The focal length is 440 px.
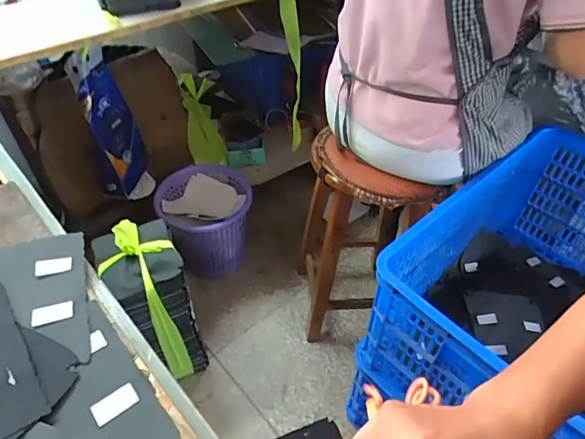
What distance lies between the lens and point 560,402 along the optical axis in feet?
0.885

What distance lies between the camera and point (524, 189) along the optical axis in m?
1.024

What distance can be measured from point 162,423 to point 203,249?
96.3 centimetres

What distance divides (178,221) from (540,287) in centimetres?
94.7

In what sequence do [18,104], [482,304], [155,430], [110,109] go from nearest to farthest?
[155,430] → [482,304] → [110,109] → [18,104]

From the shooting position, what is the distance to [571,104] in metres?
1.134

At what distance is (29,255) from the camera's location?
51.3 centimetres

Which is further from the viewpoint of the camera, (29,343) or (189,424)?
(29,343)

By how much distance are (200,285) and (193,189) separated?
32.4 centimetres

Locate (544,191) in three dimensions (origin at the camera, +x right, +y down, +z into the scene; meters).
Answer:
(0.590, -0.065, 1.032)

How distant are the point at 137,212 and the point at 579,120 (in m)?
1.421

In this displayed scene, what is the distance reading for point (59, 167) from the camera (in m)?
1.521

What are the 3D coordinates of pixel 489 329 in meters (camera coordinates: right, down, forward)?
(0.417, 0.232, 0.929)

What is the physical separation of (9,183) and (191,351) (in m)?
0.675

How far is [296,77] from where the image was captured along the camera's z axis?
158.4 cm

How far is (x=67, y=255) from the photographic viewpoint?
512 mm

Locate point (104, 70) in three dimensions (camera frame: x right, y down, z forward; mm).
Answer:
(-545, -430, 1274)

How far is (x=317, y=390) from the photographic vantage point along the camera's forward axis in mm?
1197

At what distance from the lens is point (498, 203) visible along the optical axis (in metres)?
1.046

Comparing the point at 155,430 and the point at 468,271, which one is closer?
the point at 155,430

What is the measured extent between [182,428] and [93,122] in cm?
109.4

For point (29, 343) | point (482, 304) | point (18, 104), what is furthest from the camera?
point (18, 104)
